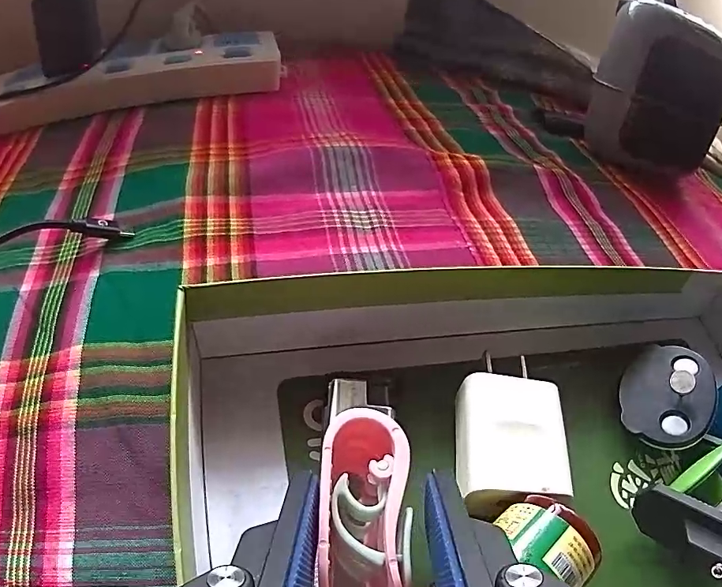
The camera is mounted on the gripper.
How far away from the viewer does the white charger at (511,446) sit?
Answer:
5.0 in
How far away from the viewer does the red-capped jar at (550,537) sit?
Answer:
3.8 in
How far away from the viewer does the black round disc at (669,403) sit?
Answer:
5.9 in
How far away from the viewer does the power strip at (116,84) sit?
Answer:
10.9 in
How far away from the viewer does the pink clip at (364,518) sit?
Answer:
4.1 in
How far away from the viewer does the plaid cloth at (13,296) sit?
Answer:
6.7 in
